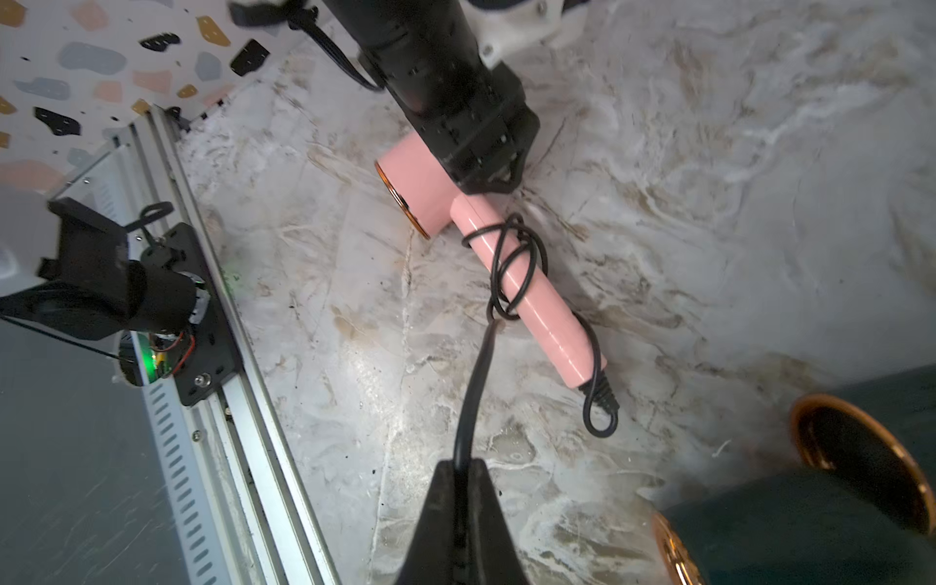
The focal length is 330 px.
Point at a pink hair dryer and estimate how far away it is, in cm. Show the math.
Location: (434, 204)
Edge pixels: (394, 146), (618, 408)
Size in pixels = sqrt((618 - 394)**2 + (408 - 146)**2) = 345 px
Actual size ~ 25.2 cm
Distance = focal length * actual size / size in pixels = 330 * 25.2 / 345 = 24.1 cm
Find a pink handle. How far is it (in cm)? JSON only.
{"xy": [554, 325], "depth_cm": 24.6}
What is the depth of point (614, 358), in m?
0.27
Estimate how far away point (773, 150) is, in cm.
28.2
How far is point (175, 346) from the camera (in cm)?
34.6
